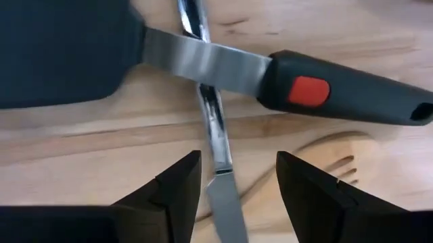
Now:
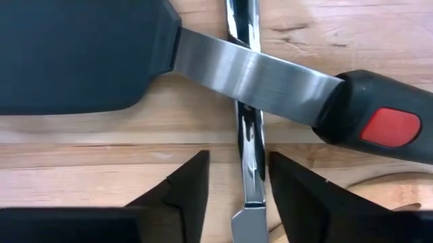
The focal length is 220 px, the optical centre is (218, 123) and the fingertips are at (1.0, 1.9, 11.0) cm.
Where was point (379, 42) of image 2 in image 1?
[302, 29]
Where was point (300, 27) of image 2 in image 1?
[241, 20]
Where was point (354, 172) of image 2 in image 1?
[302, 137]
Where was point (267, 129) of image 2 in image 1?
[225, 107]
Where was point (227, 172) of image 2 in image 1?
[198, 147]
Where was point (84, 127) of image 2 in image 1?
[69, 118]
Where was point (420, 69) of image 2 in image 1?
[333, 49]
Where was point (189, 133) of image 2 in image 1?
[163, 115]
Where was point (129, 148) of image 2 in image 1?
[112, 134]
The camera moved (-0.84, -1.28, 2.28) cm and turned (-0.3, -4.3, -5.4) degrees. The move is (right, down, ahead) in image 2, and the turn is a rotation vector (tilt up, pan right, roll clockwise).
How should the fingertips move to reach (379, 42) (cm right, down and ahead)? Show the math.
In image 1: (302, 29)
Lens distortion: small
Without the rotation = (302, 29) rotated by (0.3, 4.3, 5.4) degrees = (331, 34)
Shift in x = 331 - 379 = -48 px
Pixels from centre = 331 - 218 = 113 px
Depth = (focal length · move right - pixels from centre · move ahead) / shift = (220 · (-0.84) - 113 · 2.28) / (-48) = (-184.8 - 257.64) / (-48) = -442.44 / (-48) = 9.2 cm
Right of the camera ≈ 6.9 cm
Down from the camera ≈ -3.5 cm
From the fingertips = (right, down, depth) - fingertips = (6.9, -3.5, 9.2) - (1.0, 1.9, 11.0) = (5.9, -5.4, -1.8) cm
Between the fingers? no
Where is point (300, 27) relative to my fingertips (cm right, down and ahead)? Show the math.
In image 1: (241, 20)
Lens distortion: small
Without the rotation = (241, 20) rotated by (0.3, 4.3, 5.4) degrees = (268, 21)
Shift in x = 268 - 300 = -32 px
Pixels from centre = 268 - 218 = 50 px
Depth = (focal length · move right - pixels from centre · move ahead) / shift = (220 · (-0.84) - 50 · 2.28) / (-32) = (-184.8 - 114) / (-32) = -298.8 / (-32) = 9.3 cm
Right of the camera = (x - centre x) · depth / focal length = (300 - 218) · 9.3 / 220 = 3.5 cm
Down from the camera = (y - centre y) · depth / focal length = (27 - 123) · 9.3 / 220 = -4.1 cm
From the fingertips = (right, down, depth) - fingertips = (3.5, -4.1, 9.3) - (1.0, 1.9, 11.0) = (2.5, -6.0, -1.7) cm
Between the fingers? no
